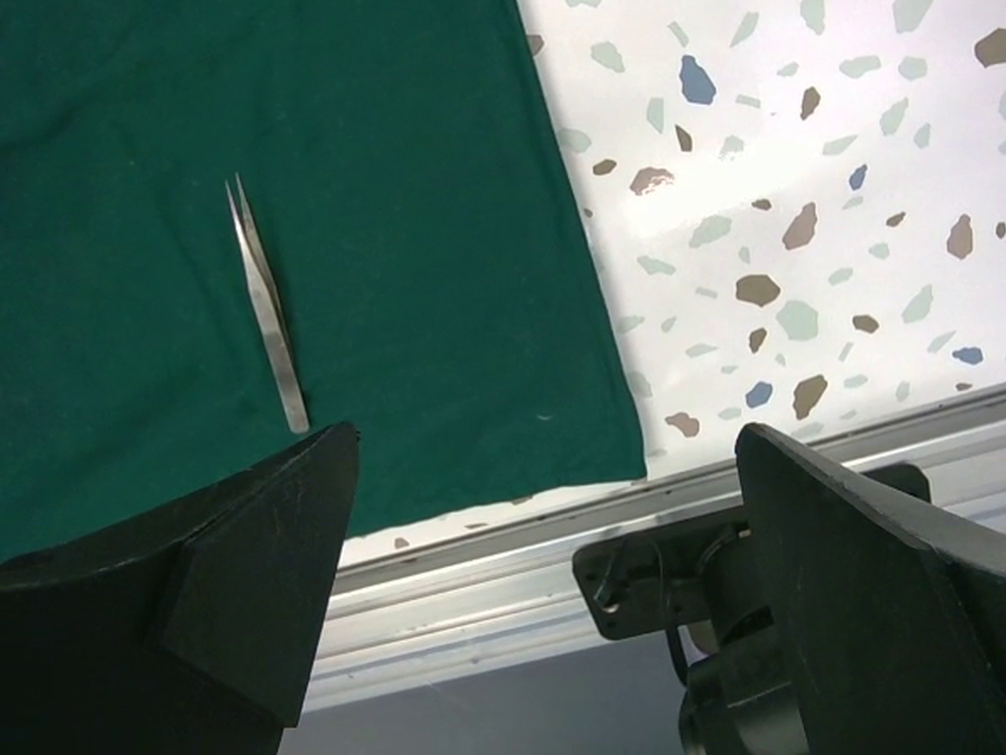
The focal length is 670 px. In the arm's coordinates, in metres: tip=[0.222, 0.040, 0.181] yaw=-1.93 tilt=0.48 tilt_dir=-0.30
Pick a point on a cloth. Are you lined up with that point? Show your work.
Cloth: at (361, 80)
Going straight down, the gripper lands at: (561, 255)
Error right in the picture ≈ -0.083 m
Error up in the picture ≈ 0.074 m
Picture right, in the arm's axes = (cos(yaw), sin(yaw)) = (cos(-1.93), sin(-1.93)) = (-0.352, -0.936)
Picture up, in the arm's axes = (-sin(yaw), cos(yaw)) = (0.936, -0.352)
Move = error right × picture right + error up × picture up = -0.083 × (-0.352, -0.936) + 0.074 × (0.936, -0.352) = (0.098, 0.052) m
Target = tip + move = (0.222, 0.040) + (0.098, 0.052) = (0.320, 0.092) m
Distance to move = √(0.098² + 0.052²) = 0.111 m
Lined up (within 0.02 m)? 0.111 ≥ 0.02, so no
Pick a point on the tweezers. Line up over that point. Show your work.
Tweezers: at (260, 282)
Going straight down, the gripper lands at: (561, 255)
Error right in the picture ≈ -0.141 m
Error up in the picture ≈ -0.012 m
Picture right, in the arm's axes = (cos(yaw), sin(yaw)) = (cos(-1.93), sin(-1.93)) = (-0.352, -0.936)
Picture up, in the arm's axes = (-sin(yaw), cos(yaw)) = (0.936, -0.352)
Move = error right × picture right + error up × picture up = -0.141 × (-0.352, -0.936) + (-0.012) × (0.936, -0.352) = (0.038, 0.136) m
Target = tip + move = (0.222, 0.040) + (0.038, 0.136) = (0.260, 0.176) m
Distance to move = √(0.038² + 0.136²) = 0.141 m
Lined up to begin with (within 0.02 m)? 0.141 ≥ 0.02, so no
